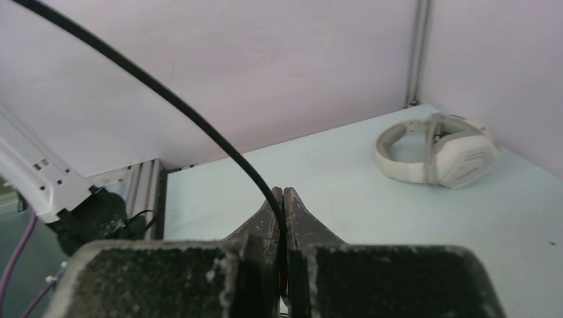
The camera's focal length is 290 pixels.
In camera coordinates, the spot at (514, 196) has a depth of 0.484 meters.
From the look of it, the spot at (417, 67) is 0.776 meters from the camera.
In camera coordinates, the spot at (208, 38) has a depth of 0.613 meters.
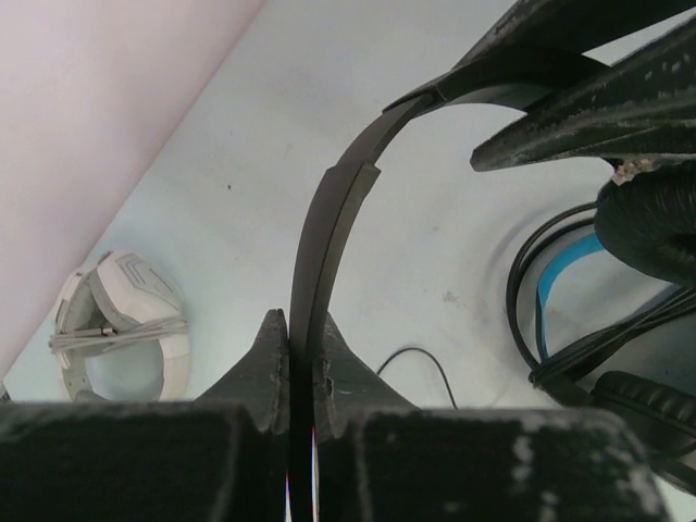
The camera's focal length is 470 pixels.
In camera coordinates, the spot at (437, 324) has a depth of 0.462 meters.
From the look of it, the spot at (191, 81) is 0.615 meters from the camera.
In camera coordinates, the spot at (61, 76) has a depth of 0.487 meters.
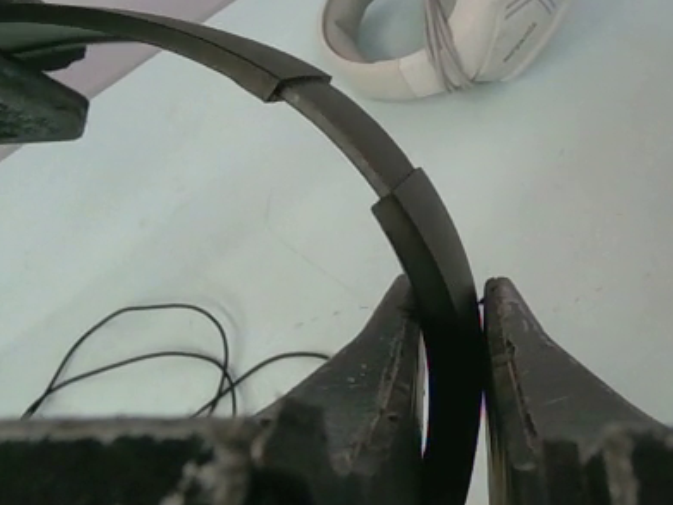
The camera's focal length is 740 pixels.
In camera coordinates, the spot at (367, 311) has a depth of 0.508 meters.
From the look of it, the spot at (637, 212) is 0.486 meters from the camera.
In camera coordinates, the spot at (376, 164) has a depth of 0.120 meters.
